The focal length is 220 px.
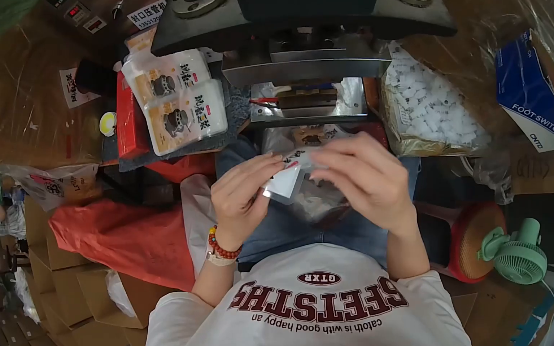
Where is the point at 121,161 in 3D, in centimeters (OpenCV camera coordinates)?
(-37.4, -2.5, 43.9)

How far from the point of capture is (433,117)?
324 millimetres

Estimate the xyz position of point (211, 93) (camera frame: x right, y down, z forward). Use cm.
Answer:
(-12.9, -15.6, 40.5)

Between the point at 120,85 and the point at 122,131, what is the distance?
121 millimetres

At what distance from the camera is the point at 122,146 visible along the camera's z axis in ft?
1.256

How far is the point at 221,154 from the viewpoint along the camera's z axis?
575 mm

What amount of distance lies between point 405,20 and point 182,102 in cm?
41.2

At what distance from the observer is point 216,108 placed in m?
0.408

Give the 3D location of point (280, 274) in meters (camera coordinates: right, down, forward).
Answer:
(0.003, 0.148, 0.302)

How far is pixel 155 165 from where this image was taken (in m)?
0.633

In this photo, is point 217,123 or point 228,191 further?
point 217,123

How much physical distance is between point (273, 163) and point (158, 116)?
0.971ft

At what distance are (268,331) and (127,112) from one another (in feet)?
1.560

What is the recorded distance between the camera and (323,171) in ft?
0.696

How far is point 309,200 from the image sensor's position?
1.873 feet

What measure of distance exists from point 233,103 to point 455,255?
2.872 ft

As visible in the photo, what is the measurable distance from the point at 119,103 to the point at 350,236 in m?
0.640

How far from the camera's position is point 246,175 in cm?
25.6

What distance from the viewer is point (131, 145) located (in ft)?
1.252
